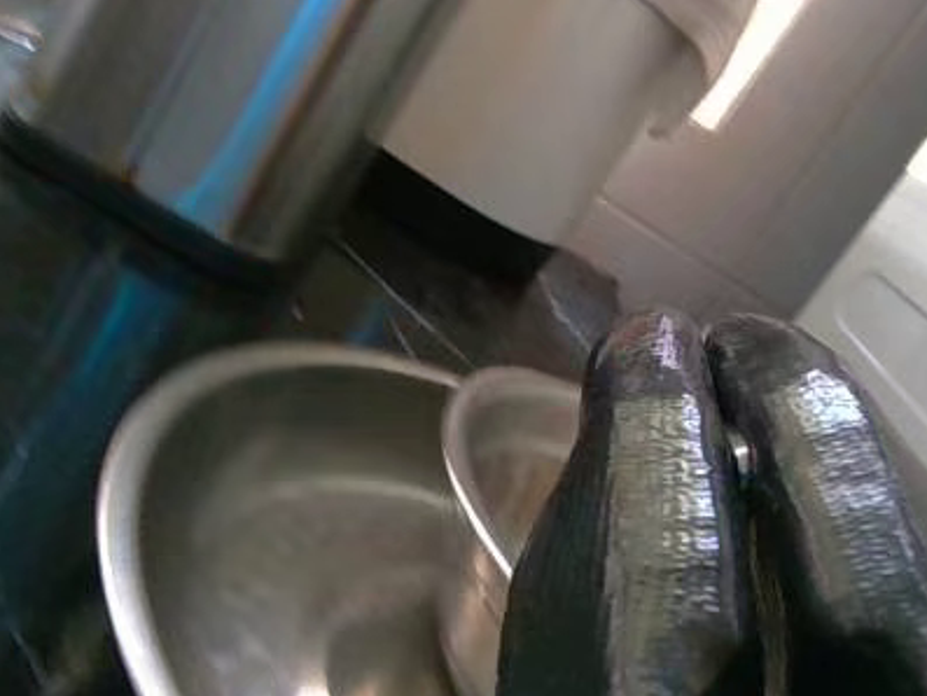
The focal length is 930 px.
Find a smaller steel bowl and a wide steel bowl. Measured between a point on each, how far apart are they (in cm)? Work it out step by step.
Smaller steel bowl: at (510, 421), depth ≈ 25.3 cm
Wide steel bowl: at (276, 510), depth ≈ 21.2 cm
Difference across the image ≈ 5.2 cm
Depth difference = 25.3 - 21.2 = 4.1 cm
Distance = √(difference across the image² + depth difference²) = √(5.2² + 4.1²) = 6.6 cm
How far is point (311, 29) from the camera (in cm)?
31.1
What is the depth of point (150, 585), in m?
0.158
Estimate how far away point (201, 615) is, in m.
0.175
